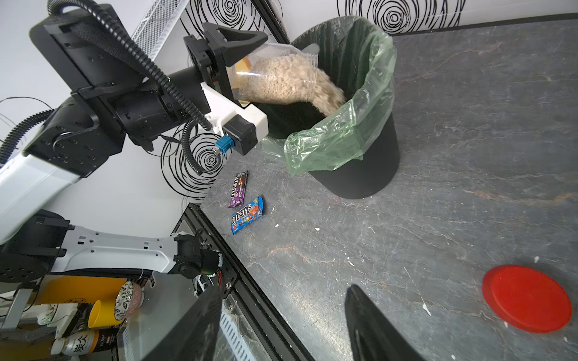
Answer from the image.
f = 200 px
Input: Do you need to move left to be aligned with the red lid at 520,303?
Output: no
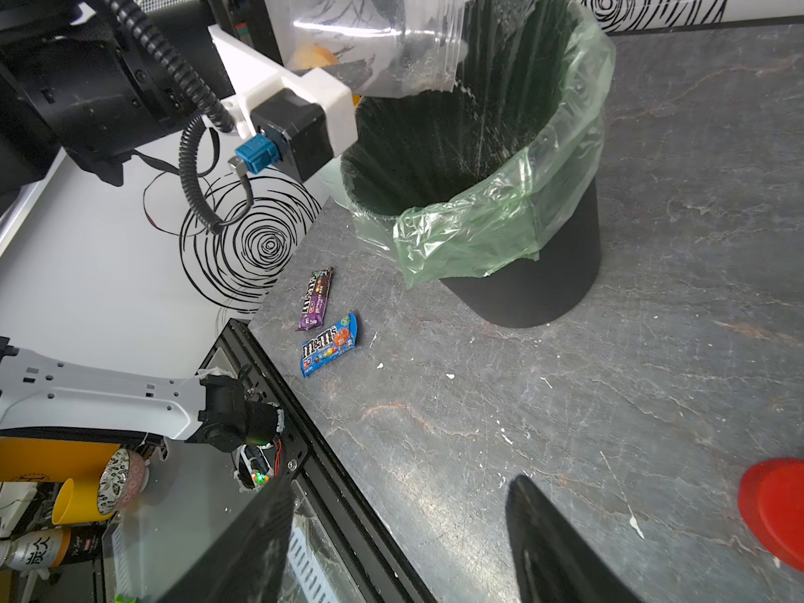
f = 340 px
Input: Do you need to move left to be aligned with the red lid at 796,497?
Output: no
